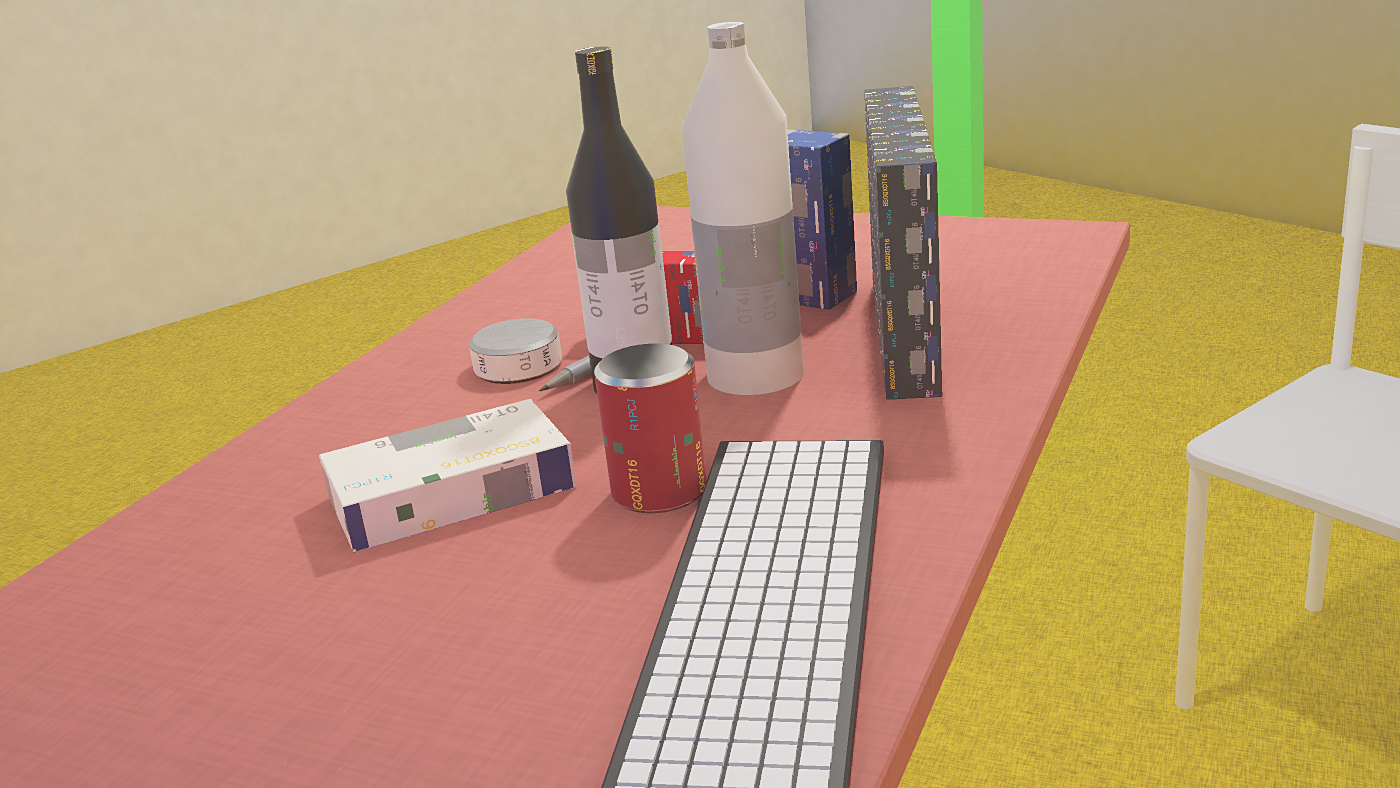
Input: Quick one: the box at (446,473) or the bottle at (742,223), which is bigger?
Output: That would be the bottle.
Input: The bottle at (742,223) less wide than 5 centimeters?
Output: no
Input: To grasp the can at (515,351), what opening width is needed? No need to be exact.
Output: I'd say 8 centimeters.
